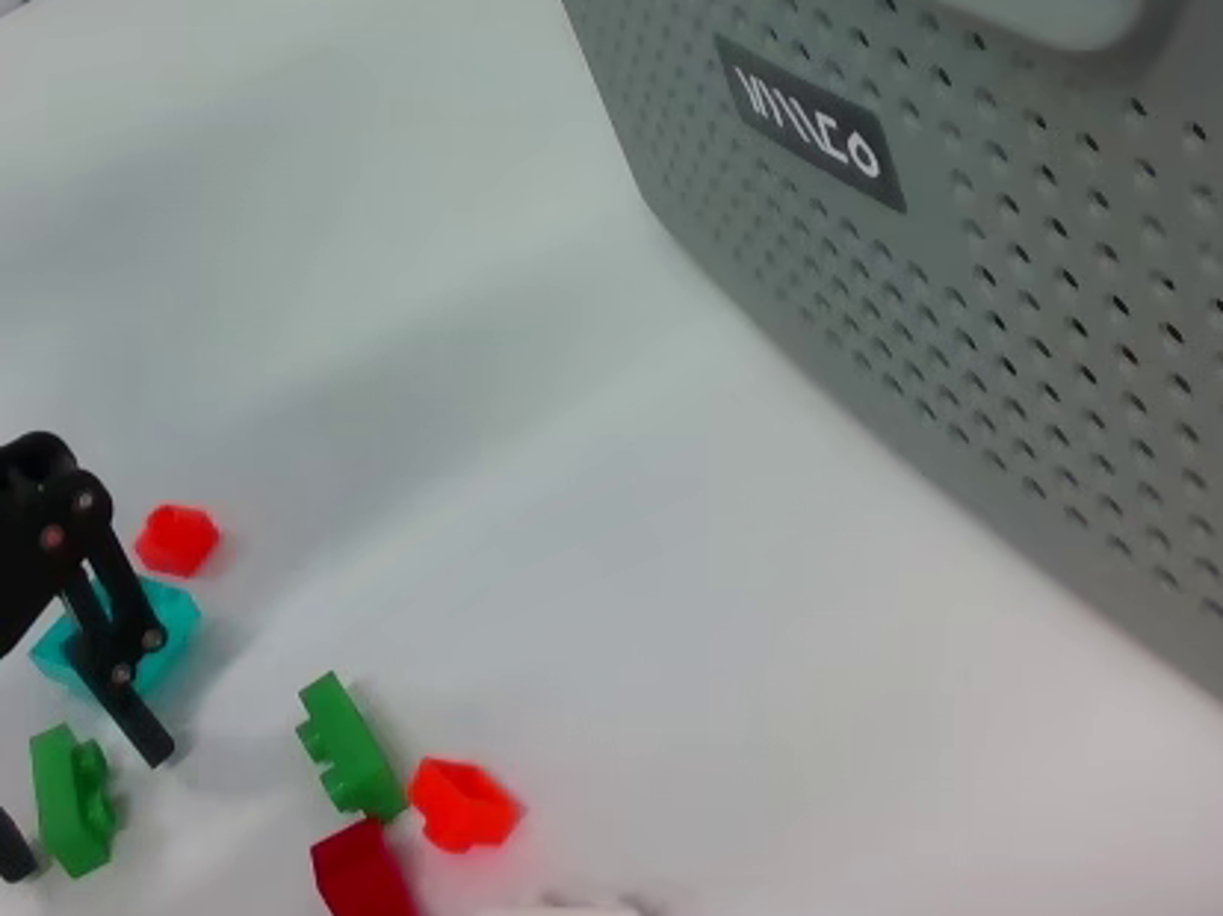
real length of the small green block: 1.3 inches.
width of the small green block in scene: 0.7 inches.
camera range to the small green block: 15.5 inches.
